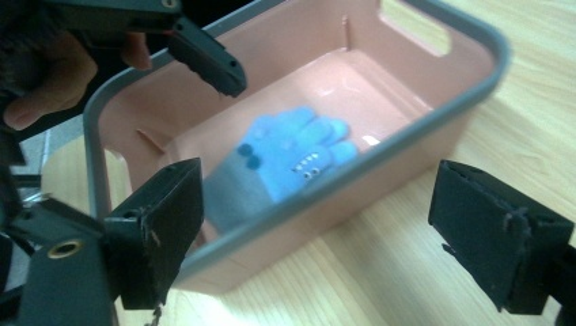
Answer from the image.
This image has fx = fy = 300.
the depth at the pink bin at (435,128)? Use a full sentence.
The distance between the lens and the pink bin at (435,128) is 6.4 in.
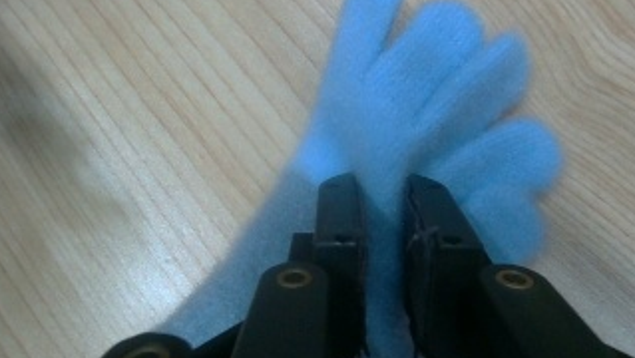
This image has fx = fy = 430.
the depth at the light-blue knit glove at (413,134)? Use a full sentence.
The distance between the lens and the light-blue knit glove at (413,134) is 3.5 in.
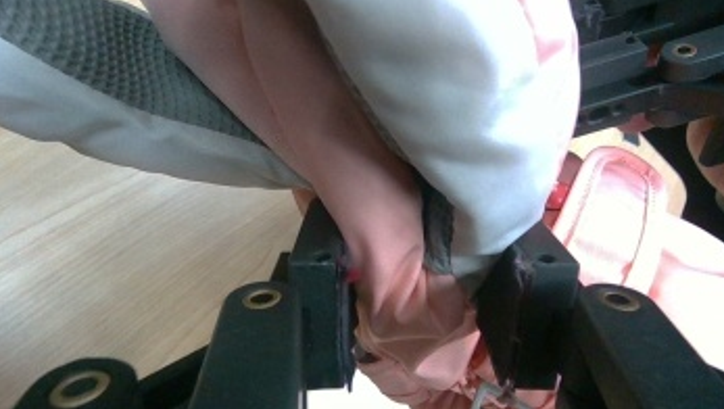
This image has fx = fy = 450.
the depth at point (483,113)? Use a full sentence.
The distance between the lens and point (483,113) is 2.5 in.
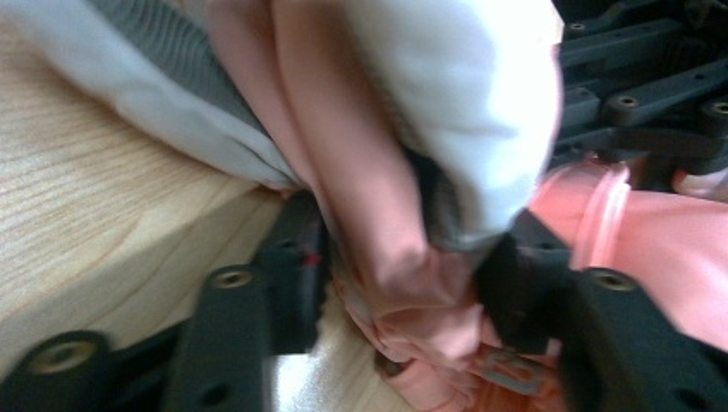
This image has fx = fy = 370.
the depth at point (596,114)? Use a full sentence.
The distance between the lens and point (596,114) is 3.9 in.
